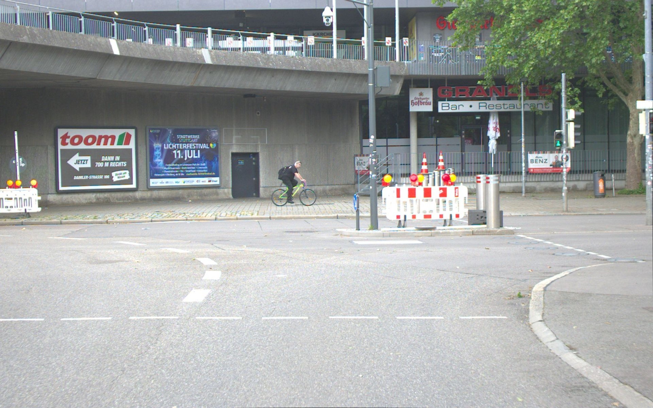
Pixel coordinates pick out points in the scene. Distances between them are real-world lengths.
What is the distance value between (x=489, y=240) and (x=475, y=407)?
62.2ft

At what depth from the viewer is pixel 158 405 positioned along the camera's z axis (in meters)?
7.78

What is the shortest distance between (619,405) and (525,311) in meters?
5.41

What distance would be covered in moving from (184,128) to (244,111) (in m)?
3.30

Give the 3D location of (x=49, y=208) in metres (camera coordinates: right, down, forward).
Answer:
(-9.61, 0.30, 40.66)

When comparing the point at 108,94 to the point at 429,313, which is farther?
the point at 108,94

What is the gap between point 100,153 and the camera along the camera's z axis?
49595 millimetres

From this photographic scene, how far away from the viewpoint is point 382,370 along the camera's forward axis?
931cm

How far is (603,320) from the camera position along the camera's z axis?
1197 cm

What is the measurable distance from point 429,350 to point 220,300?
14.6 ft

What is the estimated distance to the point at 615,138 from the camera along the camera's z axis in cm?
5890

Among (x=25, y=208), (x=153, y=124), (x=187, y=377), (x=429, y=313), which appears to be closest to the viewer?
(x=187, y=377)

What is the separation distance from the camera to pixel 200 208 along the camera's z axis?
44386mm

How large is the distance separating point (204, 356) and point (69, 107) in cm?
4052

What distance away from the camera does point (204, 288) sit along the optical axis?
15.7 m

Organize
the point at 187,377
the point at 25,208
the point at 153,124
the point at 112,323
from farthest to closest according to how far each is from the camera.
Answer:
the point at 153,124 > the point at 25,208 > the point at 112,323 > the point at 187,377

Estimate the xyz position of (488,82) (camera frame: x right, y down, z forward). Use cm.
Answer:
(714, -506, 5067)

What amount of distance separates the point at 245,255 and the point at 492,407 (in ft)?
47.9

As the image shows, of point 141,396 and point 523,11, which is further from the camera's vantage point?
point 523,11

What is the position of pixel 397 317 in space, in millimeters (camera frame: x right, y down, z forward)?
(787, 1258, 12526)

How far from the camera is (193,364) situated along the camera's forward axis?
30.8 feet

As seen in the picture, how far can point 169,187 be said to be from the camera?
51.6 metres

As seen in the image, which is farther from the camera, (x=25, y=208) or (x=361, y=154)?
(x=361, y=154)
